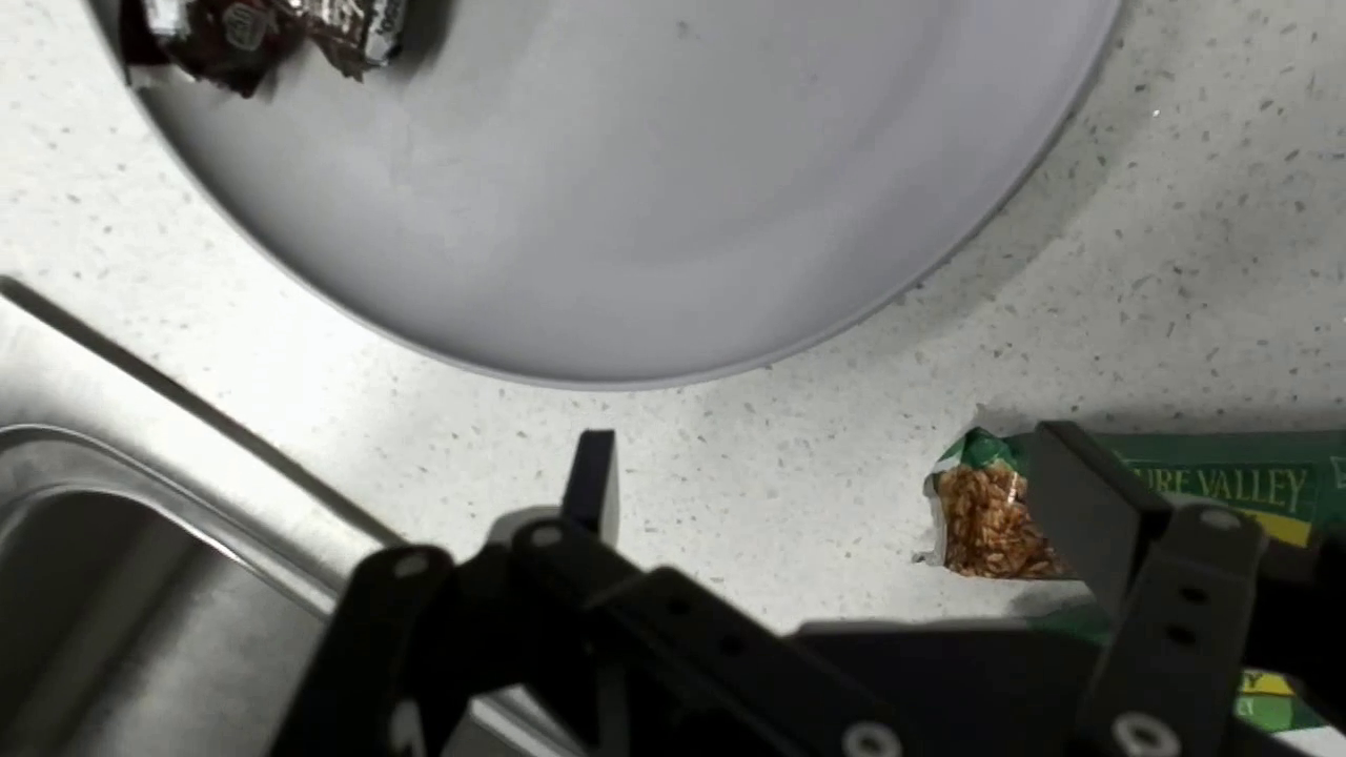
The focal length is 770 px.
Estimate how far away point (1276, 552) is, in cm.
11.1
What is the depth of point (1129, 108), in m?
0.202
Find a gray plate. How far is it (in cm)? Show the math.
Pixel: (633, 187)
Opposite edges: (210, 193), (1006, 193)
Span in the image = 1006 - 210 = 796 px
True span ≈ 21.4 cm
Depth = focal length · true span / span in the image = 770 · 21.4 / 796 = 20.7 cm
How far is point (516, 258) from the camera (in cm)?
22.2
